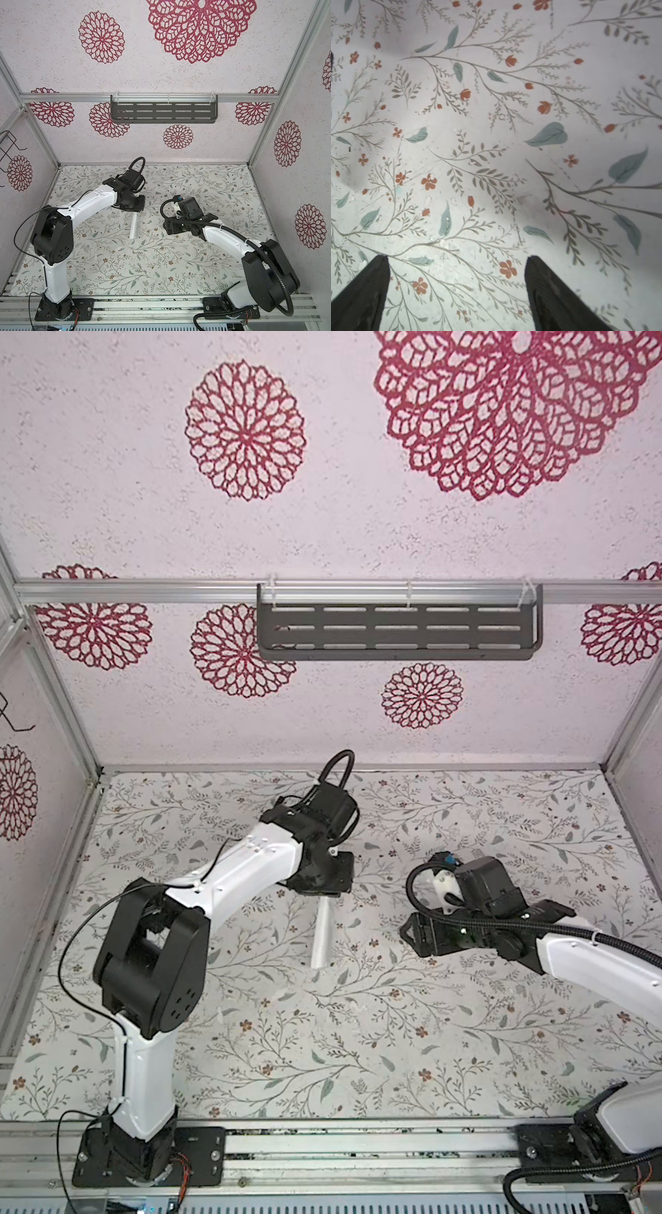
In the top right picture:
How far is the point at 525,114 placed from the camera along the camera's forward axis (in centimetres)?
18.1

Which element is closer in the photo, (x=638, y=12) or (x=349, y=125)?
(x=638, y=12)

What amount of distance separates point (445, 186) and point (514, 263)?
0.090m

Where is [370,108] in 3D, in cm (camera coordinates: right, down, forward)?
(-15.7, -6.6, 20.2)

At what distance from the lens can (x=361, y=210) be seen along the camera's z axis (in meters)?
0.189

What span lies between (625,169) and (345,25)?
1.207 feet

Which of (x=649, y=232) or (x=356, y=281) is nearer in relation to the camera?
(x=356, y=281)

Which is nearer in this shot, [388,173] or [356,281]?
[356,281]

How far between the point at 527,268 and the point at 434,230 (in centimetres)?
11.0

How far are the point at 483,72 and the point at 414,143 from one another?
0.101 metres

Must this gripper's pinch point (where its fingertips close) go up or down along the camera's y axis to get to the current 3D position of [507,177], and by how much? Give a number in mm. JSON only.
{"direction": "up", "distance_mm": 38}

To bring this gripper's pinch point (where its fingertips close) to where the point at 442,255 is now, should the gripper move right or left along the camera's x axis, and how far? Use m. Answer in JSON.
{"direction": "left", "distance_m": 0.032}

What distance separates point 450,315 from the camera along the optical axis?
0.554ft

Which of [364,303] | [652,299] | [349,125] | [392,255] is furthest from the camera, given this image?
[349,125]

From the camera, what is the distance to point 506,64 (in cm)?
18.9

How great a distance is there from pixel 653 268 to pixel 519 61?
0.615 ft

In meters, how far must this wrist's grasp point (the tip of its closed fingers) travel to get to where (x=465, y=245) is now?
0.084

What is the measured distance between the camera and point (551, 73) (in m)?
0.183

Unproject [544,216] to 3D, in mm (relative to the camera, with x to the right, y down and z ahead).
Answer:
(38, 40, 171)

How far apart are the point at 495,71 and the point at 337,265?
27.0cm

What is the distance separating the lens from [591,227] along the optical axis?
0.167 m

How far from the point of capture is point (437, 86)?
0.195 m

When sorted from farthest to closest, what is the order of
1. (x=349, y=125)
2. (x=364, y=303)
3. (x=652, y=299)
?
(x=349, y=125)
(x=652, y=299)
(x=364, y=303)

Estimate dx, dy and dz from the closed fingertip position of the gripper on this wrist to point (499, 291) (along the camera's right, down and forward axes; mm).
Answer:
(22, 54, 74)

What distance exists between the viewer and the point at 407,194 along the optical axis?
0.185m

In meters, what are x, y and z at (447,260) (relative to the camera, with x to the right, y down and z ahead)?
(-0.048, 0.085, 0.174)

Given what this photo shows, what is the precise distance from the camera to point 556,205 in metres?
0.171
